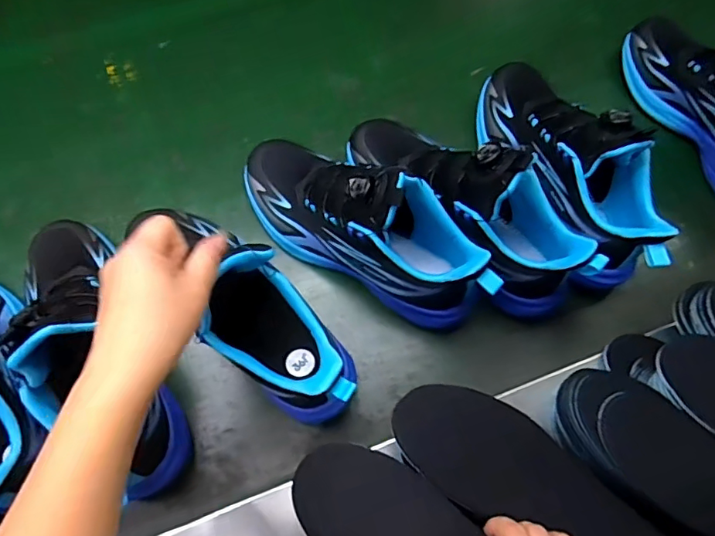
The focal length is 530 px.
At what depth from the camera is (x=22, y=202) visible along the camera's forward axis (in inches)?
22.59

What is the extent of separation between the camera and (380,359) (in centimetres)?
53.2

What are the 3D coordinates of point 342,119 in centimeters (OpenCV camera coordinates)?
(-1.8, -17.8, 62.8)

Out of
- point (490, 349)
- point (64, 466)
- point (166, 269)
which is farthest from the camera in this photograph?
point (490, 349)

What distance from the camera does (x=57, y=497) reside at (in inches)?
9.42

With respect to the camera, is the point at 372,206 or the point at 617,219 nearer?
the point at 372,206

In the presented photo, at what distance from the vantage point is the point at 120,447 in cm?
26.1

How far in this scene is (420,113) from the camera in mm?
647

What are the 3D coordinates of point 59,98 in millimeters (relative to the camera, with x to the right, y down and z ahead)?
(-355, -203, 627)

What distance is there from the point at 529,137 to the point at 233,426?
1.380 ft

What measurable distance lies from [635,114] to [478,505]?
0.521 meters

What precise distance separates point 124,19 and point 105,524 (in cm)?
64.1

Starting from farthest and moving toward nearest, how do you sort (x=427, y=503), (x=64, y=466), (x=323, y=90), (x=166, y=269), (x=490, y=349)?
(x=323, y=90), (x=490, y=349), (x=427, y=503), (x=166, y=269), (x=64, y=466)

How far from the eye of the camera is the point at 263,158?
55.3 centimetres

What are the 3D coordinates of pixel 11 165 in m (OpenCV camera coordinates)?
(-0.388, -0.115, 0.590)

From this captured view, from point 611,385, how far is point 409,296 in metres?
0.188

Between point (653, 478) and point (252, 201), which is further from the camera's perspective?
point (252, 201)

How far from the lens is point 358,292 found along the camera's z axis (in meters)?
0.559

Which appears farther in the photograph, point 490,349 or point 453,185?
point 490,349

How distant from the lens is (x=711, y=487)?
0.409 m

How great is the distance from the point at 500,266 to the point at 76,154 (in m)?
0.487

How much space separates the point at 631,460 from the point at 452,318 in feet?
0.622

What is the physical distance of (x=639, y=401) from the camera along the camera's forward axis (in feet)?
1.405
